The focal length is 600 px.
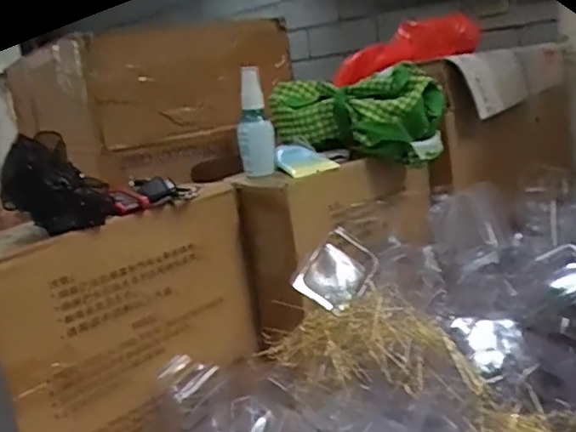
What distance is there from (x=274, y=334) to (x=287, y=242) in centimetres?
10.2

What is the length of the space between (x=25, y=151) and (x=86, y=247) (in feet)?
0.338

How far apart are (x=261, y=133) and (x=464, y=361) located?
328mm

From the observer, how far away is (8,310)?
0.479 meters

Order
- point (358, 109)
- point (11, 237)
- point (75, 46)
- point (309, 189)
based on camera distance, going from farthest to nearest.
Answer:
point (75, 46), point (358, 109), point (309, 189), point (11, 237)

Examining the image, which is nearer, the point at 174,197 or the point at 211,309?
the point at 174,197

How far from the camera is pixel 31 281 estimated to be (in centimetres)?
49.6

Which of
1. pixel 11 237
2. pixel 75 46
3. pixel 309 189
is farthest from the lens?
pixel 75 46

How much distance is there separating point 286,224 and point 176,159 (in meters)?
0.262

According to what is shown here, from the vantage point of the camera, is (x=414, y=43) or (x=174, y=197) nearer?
(x=174, y=197)

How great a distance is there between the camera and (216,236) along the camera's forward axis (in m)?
0.642

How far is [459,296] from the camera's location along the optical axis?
657 millimetres

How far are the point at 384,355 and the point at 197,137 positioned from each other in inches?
17.00

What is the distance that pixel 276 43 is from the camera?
0.906 m

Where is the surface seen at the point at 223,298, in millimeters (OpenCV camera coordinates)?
(-72, 91, 667)

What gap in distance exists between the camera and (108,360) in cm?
56.7

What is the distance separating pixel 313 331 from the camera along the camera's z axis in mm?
584

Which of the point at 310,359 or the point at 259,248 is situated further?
the point at 259,248

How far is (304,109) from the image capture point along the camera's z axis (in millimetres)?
746

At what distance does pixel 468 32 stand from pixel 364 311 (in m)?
0.474

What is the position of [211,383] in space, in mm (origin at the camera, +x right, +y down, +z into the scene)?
(-79, 173, 619)

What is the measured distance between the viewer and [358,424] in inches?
22.26

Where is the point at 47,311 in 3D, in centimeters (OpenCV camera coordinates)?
(-20.5, 8.1, 51.2)
